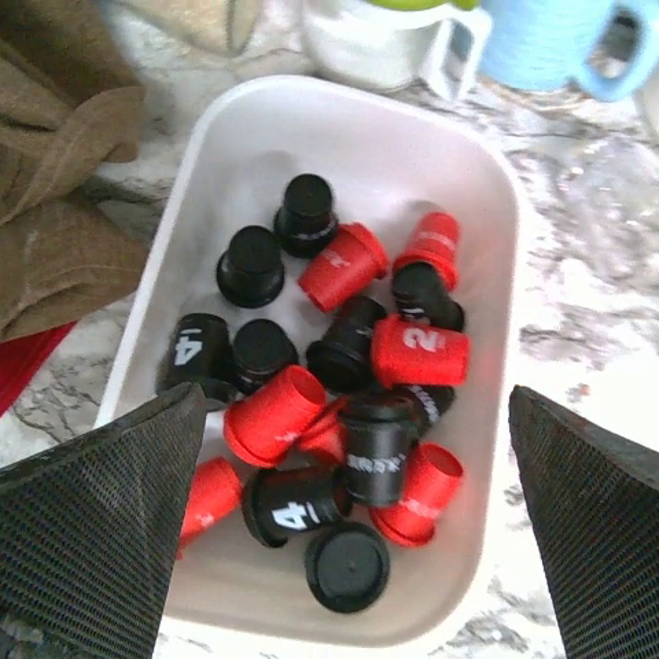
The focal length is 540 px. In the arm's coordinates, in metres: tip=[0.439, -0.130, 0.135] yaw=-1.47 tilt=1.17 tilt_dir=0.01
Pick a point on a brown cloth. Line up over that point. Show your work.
Brown cloth: pixel (33, 99)
Spot straight below the gripper: (305, 430)
Offset right in the picture ~ -0.116 m
Offset up in the picture ~ 0.125 m
Picture right, in the arm's axes = (cos(yaw), sin(yaw)) = (cos(-1.47), sin(-1.47)) = (0.101, -0.995)
Picture up, in the arm's axes = (-sin(yaw), cos(yaw)) = (0.995, 0.101)
Move = offset right * picture right + offset up * picture up = -0.116 * (0.101, -0.995) + 0.125 * (0.995, 0.101) = (0.113, 0.128) m
New position = tip + move = (0.439, -0.130) + (0.113, 0.128) = (0.552, -0.002) m
Length of the move = sqrt(0.113**2 + 0.128**2) = 0.171 m
Lined up already (within 0.02 m)? 0.171 >= 0.02, so no
